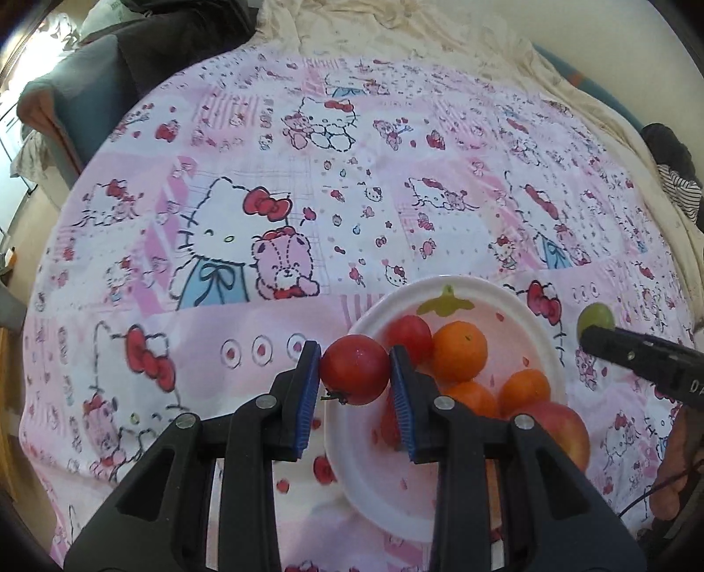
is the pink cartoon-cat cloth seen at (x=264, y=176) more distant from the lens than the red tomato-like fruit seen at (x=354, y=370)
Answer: yes
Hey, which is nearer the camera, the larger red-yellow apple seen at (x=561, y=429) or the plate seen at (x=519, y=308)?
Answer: larger red-yellow apple
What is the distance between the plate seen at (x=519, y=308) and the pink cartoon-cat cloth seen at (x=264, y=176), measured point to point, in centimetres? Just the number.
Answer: 25.5
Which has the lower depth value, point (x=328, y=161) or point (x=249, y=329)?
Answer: point (x=249, y=329)
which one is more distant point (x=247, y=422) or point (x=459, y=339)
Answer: point (x=459, y=339)
